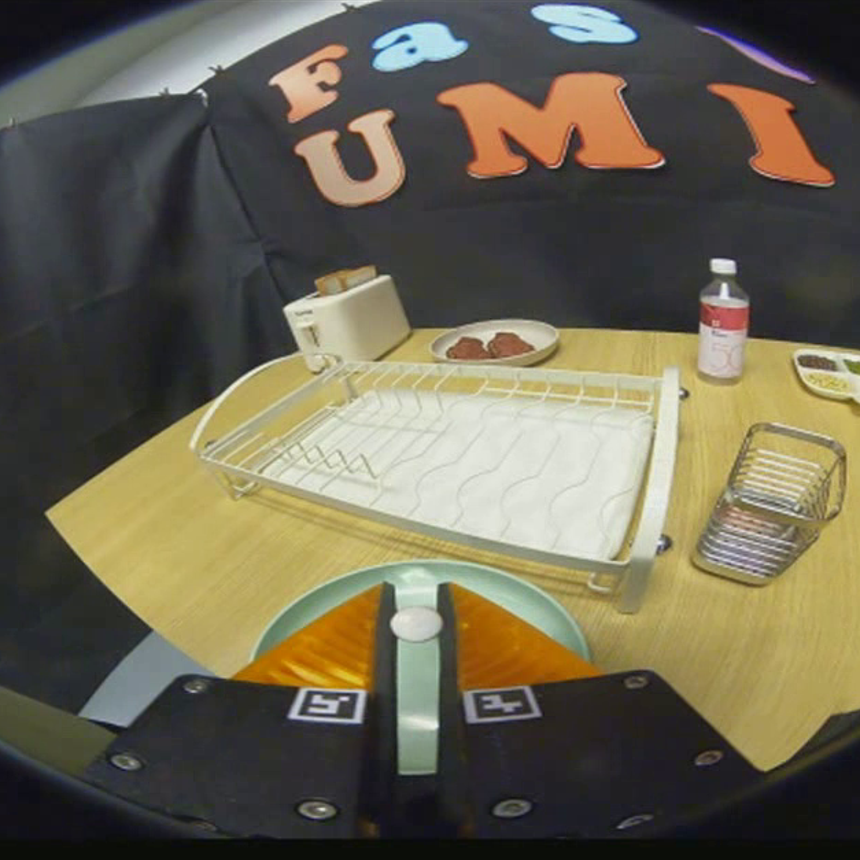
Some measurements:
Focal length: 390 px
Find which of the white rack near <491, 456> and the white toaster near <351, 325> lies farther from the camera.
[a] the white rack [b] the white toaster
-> b
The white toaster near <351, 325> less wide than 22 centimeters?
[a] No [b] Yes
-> b
